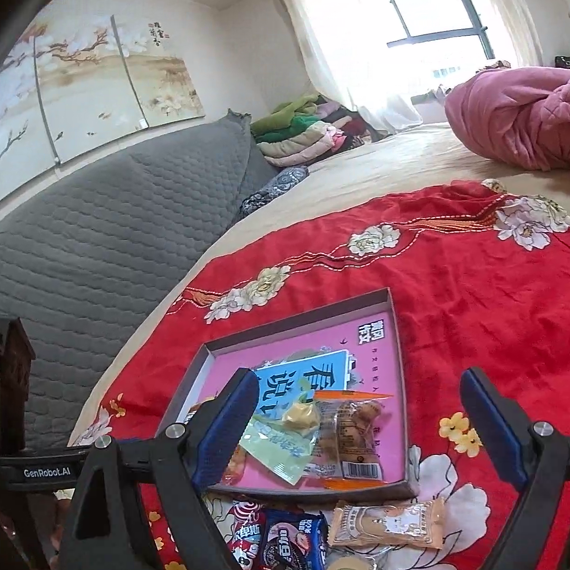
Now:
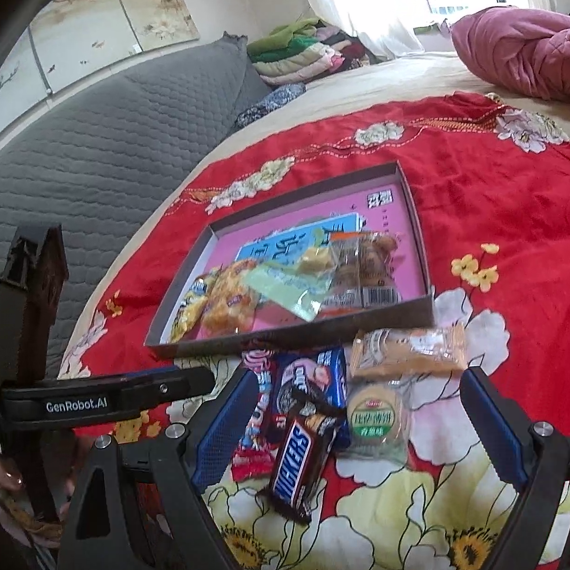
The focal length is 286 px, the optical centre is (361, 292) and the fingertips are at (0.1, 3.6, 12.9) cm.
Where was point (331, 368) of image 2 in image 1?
[311, 536]
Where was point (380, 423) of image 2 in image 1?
out of view
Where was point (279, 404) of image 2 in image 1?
[265, 557]
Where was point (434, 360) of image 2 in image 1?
[408, 540]
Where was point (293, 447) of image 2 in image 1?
out of view
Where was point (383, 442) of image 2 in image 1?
out of view
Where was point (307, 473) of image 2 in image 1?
out of view
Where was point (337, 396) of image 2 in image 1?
[316, 561]
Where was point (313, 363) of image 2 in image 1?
[295, 528]
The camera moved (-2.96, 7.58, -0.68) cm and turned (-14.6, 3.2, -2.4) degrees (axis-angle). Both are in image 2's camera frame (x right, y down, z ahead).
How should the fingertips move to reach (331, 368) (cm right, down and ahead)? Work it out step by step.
Match in image 1: (311, 536)
Lens distortion: too large to triangulate
Estimated depth ≈ 18.4 cm
Right of the camera = (x − centre x) × depth / focal length = (331 − 361) × 18.4 / 286 = -1.9 cm
Down from the camera = (y − centre y) × depth / focal length = (368 − 292) × 18.4 / 286 = 4.9 cm
Offset = (right, down, depth) − fingertips = (-1.9, 4.9, 18.4) − (0.1, 3.6, 12.9) = (-2.0, 1.3, 5.5) cm
If I closed now, would that point be between the fingertips? no
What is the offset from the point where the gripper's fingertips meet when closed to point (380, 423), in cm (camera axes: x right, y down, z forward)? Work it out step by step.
Match in image 1: out of view, so can't triangulate
Estimated depth ≈ 15.0 cm
Right of the camera ≈ 1.1 cm
Down from the camera ≈ 7.4 cm
Offset = (right, down, depth) − fingertips = (1.1, 7.4, 15.0) − (0.1, 3.6, 12.9) = (1.0, 3.8, 2.1) cm
If I closed now, would that point be between the fingertips? no
